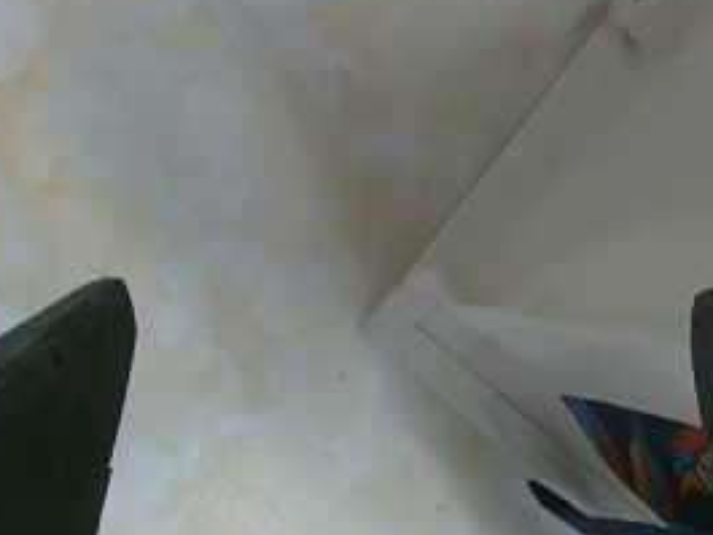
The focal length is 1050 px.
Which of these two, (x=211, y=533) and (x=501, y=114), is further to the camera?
(x=501, y=114)

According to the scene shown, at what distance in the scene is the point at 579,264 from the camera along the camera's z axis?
26.2 cm

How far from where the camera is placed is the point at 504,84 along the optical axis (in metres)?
0.335

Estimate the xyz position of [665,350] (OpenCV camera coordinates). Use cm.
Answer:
(6.5, 1.7, 21.9)

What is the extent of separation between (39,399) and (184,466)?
7.66 inches

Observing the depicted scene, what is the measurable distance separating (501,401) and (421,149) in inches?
3.24

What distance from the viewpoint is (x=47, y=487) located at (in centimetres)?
12.0

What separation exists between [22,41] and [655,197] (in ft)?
0.585

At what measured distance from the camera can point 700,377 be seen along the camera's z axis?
0.471 feet

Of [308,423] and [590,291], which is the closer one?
[590,291]

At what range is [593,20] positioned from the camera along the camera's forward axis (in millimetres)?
345

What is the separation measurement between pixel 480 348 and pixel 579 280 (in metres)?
0.056

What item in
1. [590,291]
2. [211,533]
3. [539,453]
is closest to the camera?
[590,291]

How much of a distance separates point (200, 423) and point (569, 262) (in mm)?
116

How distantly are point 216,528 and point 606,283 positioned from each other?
137 millimetres

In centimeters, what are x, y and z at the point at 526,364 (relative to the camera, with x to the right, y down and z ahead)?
(4.7, 2.6, 28.9)

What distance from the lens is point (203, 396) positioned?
1.010 feet

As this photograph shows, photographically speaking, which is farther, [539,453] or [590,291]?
[539,453]

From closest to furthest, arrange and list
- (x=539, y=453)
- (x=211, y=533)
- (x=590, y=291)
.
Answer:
1. (x=590, y=291)
2. (x=211, y=533)
3. (x=539, y=453)

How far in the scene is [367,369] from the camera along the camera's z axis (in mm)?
321

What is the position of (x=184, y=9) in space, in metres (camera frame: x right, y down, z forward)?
(-0.051, -0.076, 0.308)

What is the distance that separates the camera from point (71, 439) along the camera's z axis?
0.418 ft

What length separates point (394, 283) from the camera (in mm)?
324
